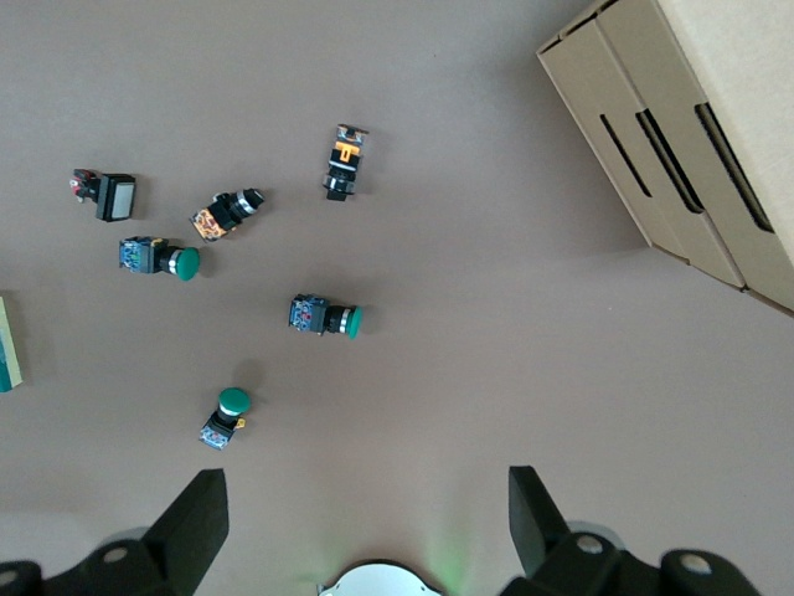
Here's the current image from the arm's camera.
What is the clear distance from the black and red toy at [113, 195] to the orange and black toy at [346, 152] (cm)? 20.6
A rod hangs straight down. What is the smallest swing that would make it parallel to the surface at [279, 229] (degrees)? 90
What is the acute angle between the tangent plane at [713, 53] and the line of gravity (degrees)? 89
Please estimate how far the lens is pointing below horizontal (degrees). 71
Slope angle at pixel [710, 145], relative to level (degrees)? 89
